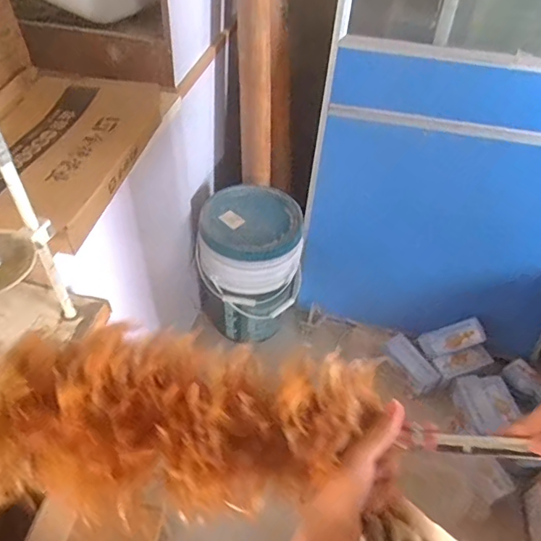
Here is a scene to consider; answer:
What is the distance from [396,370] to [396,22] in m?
1.035

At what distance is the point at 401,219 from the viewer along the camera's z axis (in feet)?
5.969

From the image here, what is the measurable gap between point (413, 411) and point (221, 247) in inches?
30.13

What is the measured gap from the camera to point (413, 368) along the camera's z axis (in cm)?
158.5

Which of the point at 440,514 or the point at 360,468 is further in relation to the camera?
the point at 440,514

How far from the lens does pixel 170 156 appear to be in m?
1.569

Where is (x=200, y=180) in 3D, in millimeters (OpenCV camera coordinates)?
(-230, -297, 1620)

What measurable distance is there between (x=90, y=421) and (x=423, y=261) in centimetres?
171.3

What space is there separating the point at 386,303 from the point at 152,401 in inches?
70.75

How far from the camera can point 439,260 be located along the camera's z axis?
189.7 cm

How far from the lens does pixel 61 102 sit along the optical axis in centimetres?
100.0

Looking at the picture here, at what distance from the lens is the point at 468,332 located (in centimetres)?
157.4

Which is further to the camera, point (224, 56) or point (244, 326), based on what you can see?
point (244, 326)

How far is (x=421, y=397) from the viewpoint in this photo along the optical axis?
5.080 ft

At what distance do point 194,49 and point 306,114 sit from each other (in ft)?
2.537

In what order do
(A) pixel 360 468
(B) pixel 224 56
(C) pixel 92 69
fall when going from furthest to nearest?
(B) pixel 224 56 → (C) pixel 92 69 → (A) pixel 360 468

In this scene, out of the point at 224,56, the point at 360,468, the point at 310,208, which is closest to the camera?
the point at 360,468

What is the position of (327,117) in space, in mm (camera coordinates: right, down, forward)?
(176, -472, 1524)

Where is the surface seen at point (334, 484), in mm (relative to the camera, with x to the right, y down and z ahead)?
(49, 165, 389)

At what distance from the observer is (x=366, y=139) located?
5.119 feet

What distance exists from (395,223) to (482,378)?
0.608m

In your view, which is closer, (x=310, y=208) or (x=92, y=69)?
(x=92, y=69)

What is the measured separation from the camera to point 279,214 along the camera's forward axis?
147.6 centimetres
